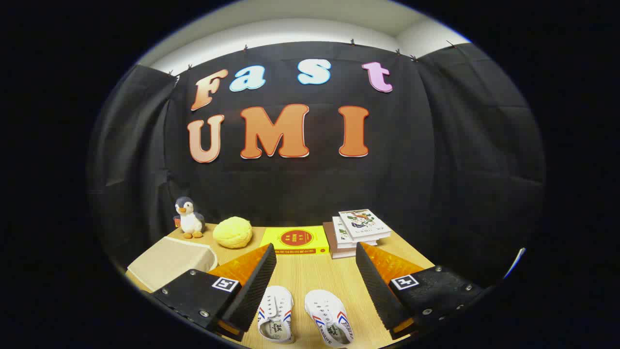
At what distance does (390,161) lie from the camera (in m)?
0.818

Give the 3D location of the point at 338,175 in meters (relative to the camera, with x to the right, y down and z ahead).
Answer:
(0.119, -0.030, 0.826)

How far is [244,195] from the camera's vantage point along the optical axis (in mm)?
825

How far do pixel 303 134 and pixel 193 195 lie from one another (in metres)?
0.832

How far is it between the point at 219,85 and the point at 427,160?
1406 mm

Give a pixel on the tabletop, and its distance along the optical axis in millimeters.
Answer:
(315, 276), 407 millimeters

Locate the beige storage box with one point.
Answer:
[169, 261]

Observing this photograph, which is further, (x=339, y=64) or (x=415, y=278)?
(x=339, y=64)

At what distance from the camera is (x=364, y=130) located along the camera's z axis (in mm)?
786

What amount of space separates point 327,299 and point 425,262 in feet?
1.236

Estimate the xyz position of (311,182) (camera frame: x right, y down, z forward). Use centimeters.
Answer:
(-2.0, 1.0, 82.7)

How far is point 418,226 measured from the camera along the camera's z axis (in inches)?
33.73

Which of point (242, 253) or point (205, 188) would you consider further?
point (205, 188)

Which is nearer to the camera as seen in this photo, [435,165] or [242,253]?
[242,253]

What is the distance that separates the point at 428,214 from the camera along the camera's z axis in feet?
2.764

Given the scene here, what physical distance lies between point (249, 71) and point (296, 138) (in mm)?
617

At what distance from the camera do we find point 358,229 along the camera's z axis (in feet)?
1.792

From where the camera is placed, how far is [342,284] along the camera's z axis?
361 millimetres

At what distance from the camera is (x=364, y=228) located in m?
0.545
